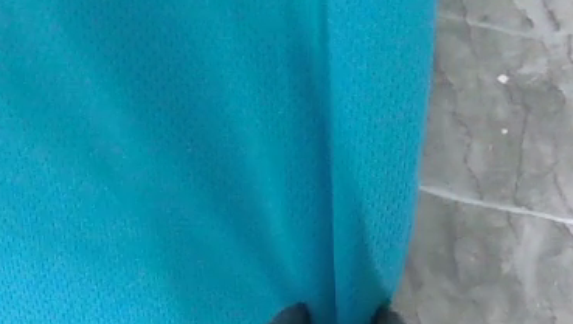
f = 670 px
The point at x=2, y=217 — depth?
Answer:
Estimated at 157 millimeters.
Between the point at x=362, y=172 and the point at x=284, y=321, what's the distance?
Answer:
It's about 33 millimeters.
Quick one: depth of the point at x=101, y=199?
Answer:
I'd say 151 millimeters.
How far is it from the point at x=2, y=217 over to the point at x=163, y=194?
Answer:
approx 38 millimeters
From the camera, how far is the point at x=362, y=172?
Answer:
Approximately 134 millimeters.
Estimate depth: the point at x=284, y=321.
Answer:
About 130 millimeters.
